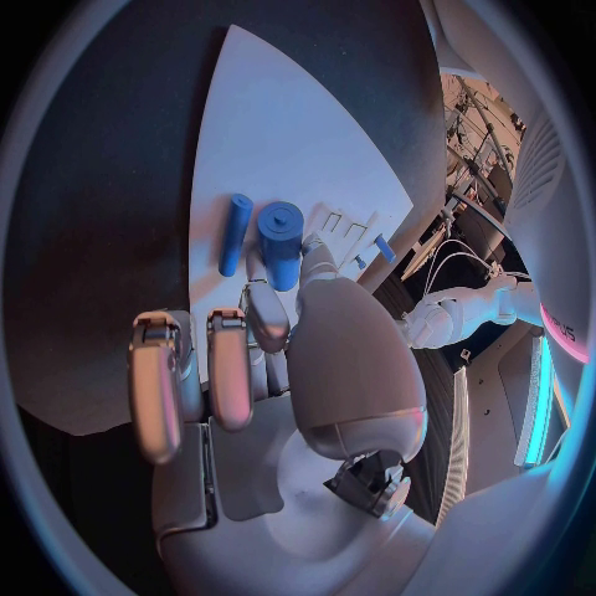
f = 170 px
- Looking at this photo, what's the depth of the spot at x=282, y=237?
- 107 mm
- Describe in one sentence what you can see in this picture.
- A robotic hand reaches for blue cylindrical pieces on a pale, pointed board over a dark surface, with another robot arm and some cables visible to the right.
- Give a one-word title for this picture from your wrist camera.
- Grasping
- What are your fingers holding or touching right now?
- A thick blue cylinder
